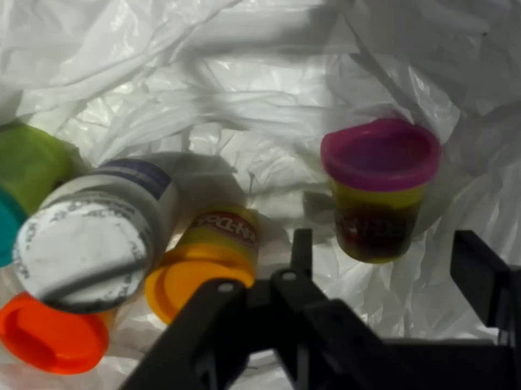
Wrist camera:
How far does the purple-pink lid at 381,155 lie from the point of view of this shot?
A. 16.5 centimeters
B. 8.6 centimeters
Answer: A.
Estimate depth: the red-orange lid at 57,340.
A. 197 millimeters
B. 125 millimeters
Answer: A.
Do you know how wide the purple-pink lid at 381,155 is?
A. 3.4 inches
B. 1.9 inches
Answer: B.
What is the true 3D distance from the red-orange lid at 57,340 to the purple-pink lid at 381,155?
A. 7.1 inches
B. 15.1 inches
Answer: A.
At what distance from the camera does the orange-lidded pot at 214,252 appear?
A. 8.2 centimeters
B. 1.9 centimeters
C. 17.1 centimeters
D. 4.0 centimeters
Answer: C.
